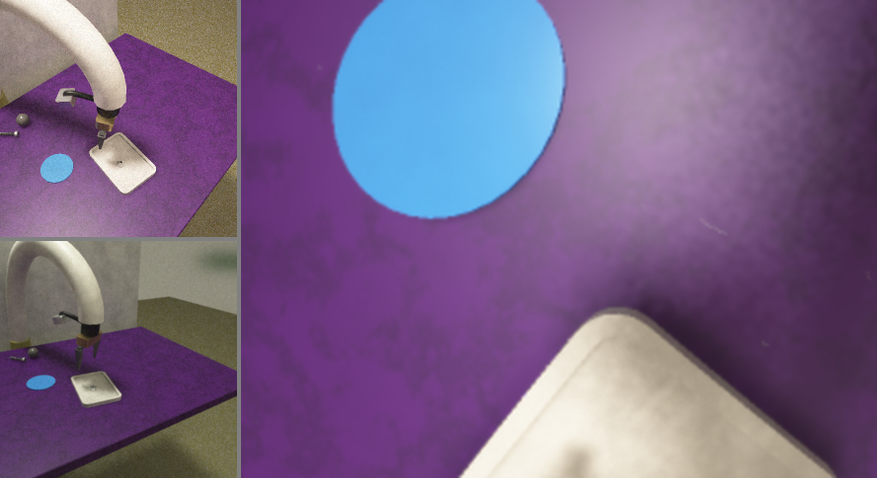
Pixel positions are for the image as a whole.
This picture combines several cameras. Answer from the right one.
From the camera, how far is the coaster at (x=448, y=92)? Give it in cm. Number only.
19.4
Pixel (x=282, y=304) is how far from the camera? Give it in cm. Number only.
21.9
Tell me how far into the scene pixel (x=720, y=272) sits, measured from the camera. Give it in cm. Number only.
18.3
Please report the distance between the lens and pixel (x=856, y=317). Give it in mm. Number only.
174
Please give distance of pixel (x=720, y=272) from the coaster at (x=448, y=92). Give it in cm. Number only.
11.4
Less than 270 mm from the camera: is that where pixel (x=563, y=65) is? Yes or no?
Yes
